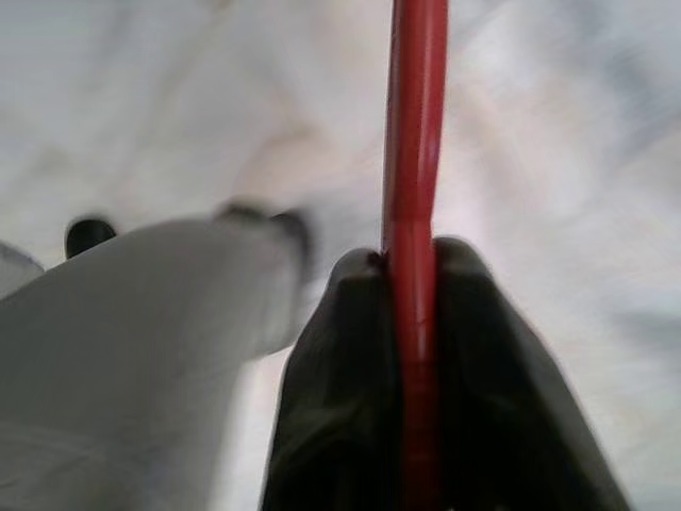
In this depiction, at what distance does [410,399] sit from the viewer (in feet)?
0.210

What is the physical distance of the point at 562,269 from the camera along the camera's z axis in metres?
0.605

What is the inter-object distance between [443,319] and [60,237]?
2.254 feet

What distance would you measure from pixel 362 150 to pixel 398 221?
1.709ft

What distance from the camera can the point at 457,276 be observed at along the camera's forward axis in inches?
2.77

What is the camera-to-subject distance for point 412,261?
0.070m

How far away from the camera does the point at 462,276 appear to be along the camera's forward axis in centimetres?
7.0

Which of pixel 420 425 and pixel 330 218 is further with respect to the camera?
pixel 330 218

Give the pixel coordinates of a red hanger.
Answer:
(417, 128)

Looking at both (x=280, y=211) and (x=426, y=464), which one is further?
(x=280, y=211)

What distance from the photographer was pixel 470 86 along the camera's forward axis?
0.562 m

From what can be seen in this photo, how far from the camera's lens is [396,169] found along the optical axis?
0.072 meters

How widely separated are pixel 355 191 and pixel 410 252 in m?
0.521

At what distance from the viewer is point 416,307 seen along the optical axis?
0.068 m

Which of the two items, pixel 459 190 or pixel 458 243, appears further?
pixel 459 190

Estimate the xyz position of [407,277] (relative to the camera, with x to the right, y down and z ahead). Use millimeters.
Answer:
(10, 4, 70)

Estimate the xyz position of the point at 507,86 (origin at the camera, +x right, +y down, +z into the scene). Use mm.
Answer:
(216, -217, 562)
